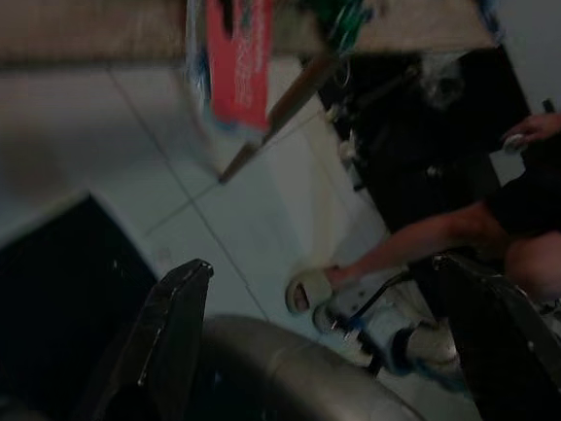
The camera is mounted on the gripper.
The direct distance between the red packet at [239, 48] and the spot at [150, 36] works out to 0.046 m.
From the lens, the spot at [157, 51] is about 0.183 m away.
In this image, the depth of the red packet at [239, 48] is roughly 0.206 m.
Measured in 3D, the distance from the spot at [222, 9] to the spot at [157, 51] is 0.041 m.
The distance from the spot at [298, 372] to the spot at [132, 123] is 0.834 m.
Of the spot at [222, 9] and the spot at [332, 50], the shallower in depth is the spot at [222, 9].
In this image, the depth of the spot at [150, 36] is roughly 0.182 m.
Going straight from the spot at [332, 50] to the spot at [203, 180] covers 0.876 m.
